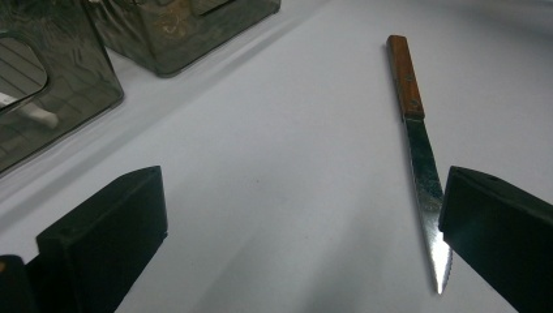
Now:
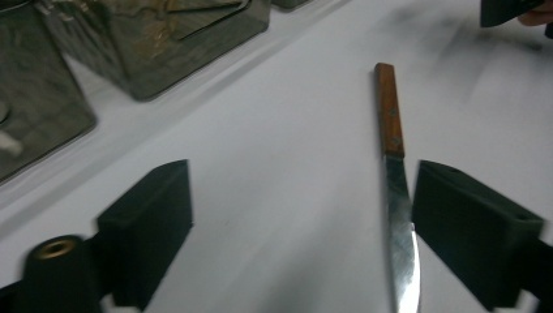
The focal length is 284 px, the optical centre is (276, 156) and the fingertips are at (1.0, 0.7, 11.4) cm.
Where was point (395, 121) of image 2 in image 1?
[413, 86]
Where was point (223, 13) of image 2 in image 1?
out of view
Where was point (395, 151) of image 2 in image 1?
[415, 113]
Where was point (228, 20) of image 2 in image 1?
out of view
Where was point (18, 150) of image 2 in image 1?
[55, 122]
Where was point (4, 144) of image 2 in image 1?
[40, 115]
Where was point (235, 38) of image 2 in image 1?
[249, 18]
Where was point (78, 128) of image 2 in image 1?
[108, 102]
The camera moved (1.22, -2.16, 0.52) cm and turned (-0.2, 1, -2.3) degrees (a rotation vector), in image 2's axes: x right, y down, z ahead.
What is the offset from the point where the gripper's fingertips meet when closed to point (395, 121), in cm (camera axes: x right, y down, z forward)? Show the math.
Match in image 1: (413, 86)
Lens distortion: small
Without the rotation = (413, 86) rotated by (0.2, -1, 2.3) degrees = (410, 91)
Disparity in y = 91 - 121 = -30 px
Pixels from centre = 91 - 156 = -65 px
Depth = (focal length * move down - pixels from centre * move ahead) / disparity = (284 * (-2.16) - (-65) * 0.52) / (-30) = (-613.44 - (-33.8)) / (-30) = -579.64 / (-30) = 19.3 cm
Right of the camera = (x - centre x) * depth / focal length = (395 - 276) * 19.3 / 284 = 8.1 cm
Down from the camera = (y - centre y) * depth / focal length = (121 - 156) * 19.3 / 284 = -2.4 cm
Offset = (right, down, depth) - fingertips = (8.1, -2.4, 19.3) - (1.0, 0.7, 11.4) = (7.1, -3.1, 7.9) cm
Would the fingertips close on that exact spot? no
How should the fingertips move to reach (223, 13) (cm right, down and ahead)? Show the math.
Match in image 1: out of view, so can't triangulate
Estimated depth ~ 21.3 cm
Right of the camera = (x - centre x) * depth / focal length = (223 - 276) * 21.3 / 284 = -4.0 cm
Down from the camera = (y - centre y) * depth / focal length = (13 - 156) * 21.3 / 284 = -10.7 cm
Offset = (right, down, depth) - fingertips = (-4.0, -10.7, 21.3) - (1.0, 0.7, 11.4) = (-5.0, -11.4, 9.9) cm
Would the fingertips close on that exact spot? no
